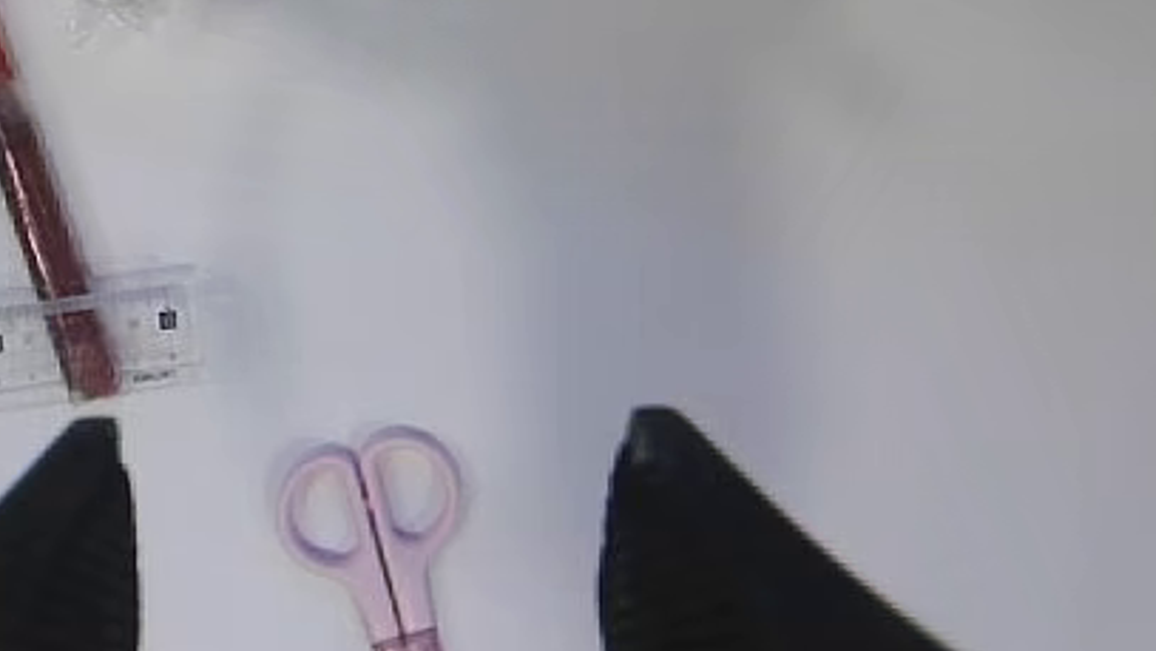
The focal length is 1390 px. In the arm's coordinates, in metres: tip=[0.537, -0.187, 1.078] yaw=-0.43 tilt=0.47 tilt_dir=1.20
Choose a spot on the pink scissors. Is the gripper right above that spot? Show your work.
Pink scissors: at (399, 623)
Spot straight below the gripper: (371, 292)
Error right in the image: about 0.007 m
Error up in the image: about -0.092 m
Image right, in the arm's axes = (cos(yaw), sin(yaw)) = (cos(-0.43), sin(-0.43)) = (0.909, -0.417)
Image up, in the arm's axes = (-sin(yaw), cos(yaw)) = (0.417, 0.909)
Move = error right * image right + error up * image up = 0.007 * (0.909, -0.417) + (-0.092) * (0.417, 0.909) = (-0.032, -0.087) m
Goal = tip + move = (0.537, -0.187) + (-0.032, -0.087) = (0.505, -0.274) m
Distance to move = sqrt((-0.032)^2 + (-0.087)^2) = 0.093 m
Lined up (within 0.02 m)? 0.093 >= 0.02, so no
